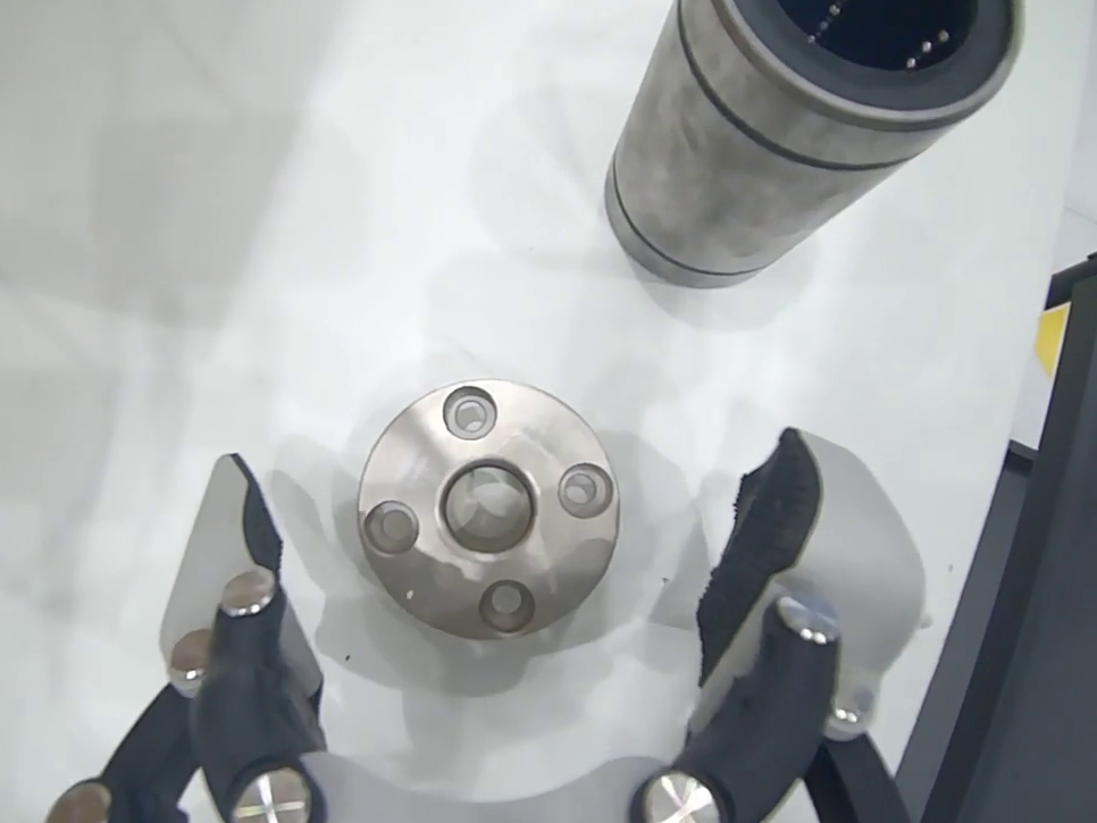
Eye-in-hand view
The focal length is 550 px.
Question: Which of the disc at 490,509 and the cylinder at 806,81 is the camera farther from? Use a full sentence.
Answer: Given the disc at 490,509 and the cylinder at 806,81, the farther one from the lens is the disc.

